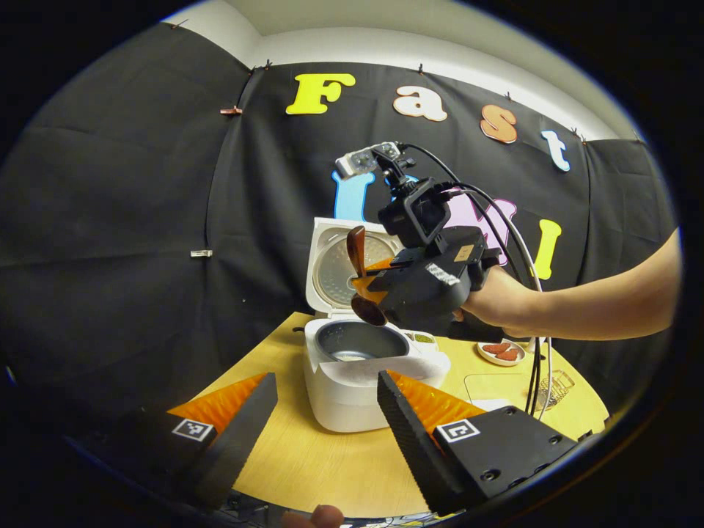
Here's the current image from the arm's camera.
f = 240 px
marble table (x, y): No marble table in view.
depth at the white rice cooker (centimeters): 29.2
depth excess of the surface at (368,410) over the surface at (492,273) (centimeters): 5.9
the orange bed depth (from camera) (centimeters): Not in the image.
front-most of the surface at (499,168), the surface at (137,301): surface at (137,301)
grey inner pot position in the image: (360,341)
